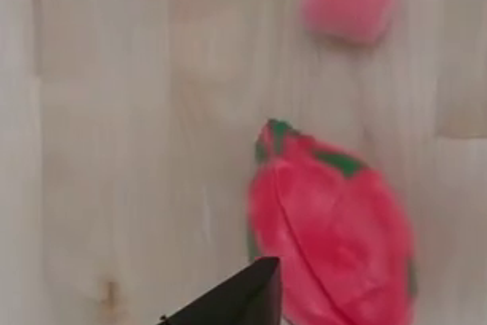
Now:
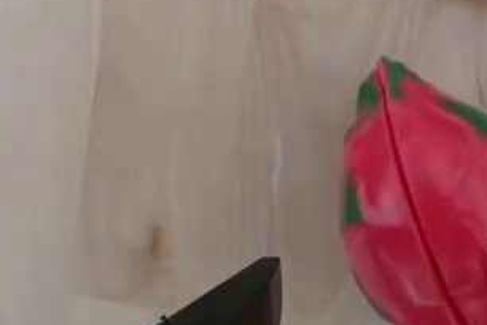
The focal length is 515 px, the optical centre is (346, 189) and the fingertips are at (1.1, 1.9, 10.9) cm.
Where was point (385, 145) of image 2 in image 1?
[272, 195]
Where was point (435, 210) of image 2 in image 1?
[316, 243]
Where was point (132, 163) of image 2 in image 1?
[83, 228]
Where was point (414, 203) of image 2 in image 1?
[297, 239]
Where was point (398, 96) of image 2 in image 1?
[281, 152]
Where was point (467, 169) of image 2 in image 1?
[339, 207]
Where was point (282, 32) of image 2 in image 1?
[196, 101]
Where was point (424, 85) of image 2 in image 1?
[303, 138]
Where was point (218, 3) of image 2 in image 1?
[139, 83]
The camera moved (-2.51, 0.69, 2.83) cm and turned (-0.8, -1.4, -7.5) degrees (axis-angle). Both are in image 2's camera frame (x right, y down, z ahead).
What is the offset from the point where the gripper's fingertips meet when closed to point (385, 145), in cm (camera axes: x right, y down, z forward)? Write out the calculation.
In image 1: (272, 195)
Lens distortion: small
With the camera's turn undone = (272, 195) rotated by (0.8, 1.4, 7.5) degrees = (285, 179)
Disparity in x = 285 - 385 = -100 px
Pixels from centre = 285 - 346 = -61 px
Depth = (focal length × move right - pixels from centre × move ahead) / disparity = (515 × (-2.51) - (-61) × 2.83) / (-100) = (-1292.65 - (-172.63)) / (-100) = -1120.02 / (-100) = 11.2 cm
Right of the camera = (x - centre x) × depth / focal length = (385 - 346) × 11.2 / 515 = 0.8 cm
Down from the camera = (y - centre y) × depth / focal length = (145 - 189) × 11.2 / 515 = -1.0 cm
From the fingertips = (right, down, depth) - fingertips = (0.8, -1.0, 11.2) - (1.1, 1.9, 10.9) = (-0.3, -2.9, 0.3) cm
Would closing now pinch that exact spot? no
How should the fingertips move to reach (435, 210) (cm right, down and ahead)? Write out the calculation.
In image 1: (316, 243)
Lens distortion: small
With the camera's turn undone = (316, 243) rotated by (0.8, 1.4, 7.5) degrees = (322, 232)
Disparity in x = 322 - 435 = -113 px
Pixels from centre = 322 - 346 = -24 px
Depth = (focal length × move right - pixels from centre × move ahead) / disparity = (515 × (-2.51) - (-24) × 2.83) / (-113) = (-1292.65 - (-67.92)) / (-113) = -1224.73 / (-113) = 10.8 cm
Right of the camera = (x - centre x) × depth / focal length = (435 - 346) × 10.8 / 515 = 1.9 cm
Down from the camera = (y - centre y) × depth / focal length = (210 - 189) × 10.8 / 515 = 0.4 cm
From the fingertips = (right, down, depth) - fingertips = (1.9, 0.4, 10.8) - (1.1, 1.9, 10.9) = (0.8, -1.5, -0.1) cm
Would closing now pinch that exact spot? maybe
